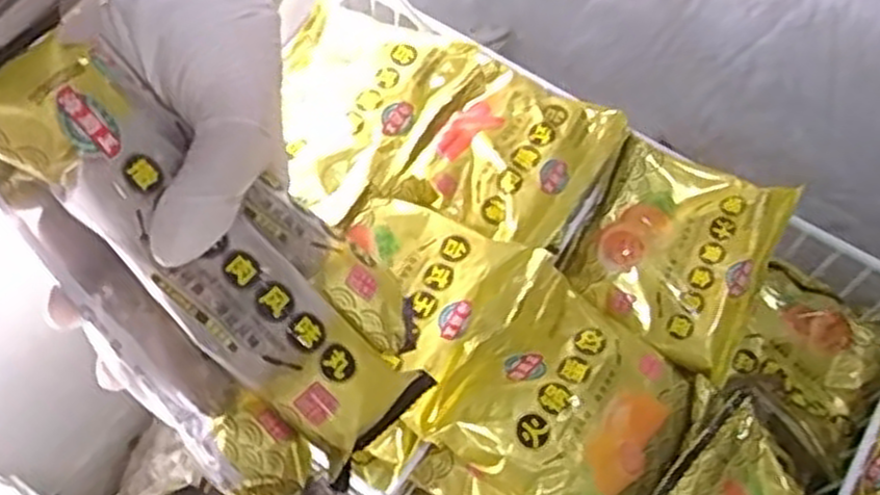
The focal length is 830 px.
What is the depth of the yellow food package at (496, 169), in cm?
49.5
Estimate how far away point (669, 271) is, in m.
0.46
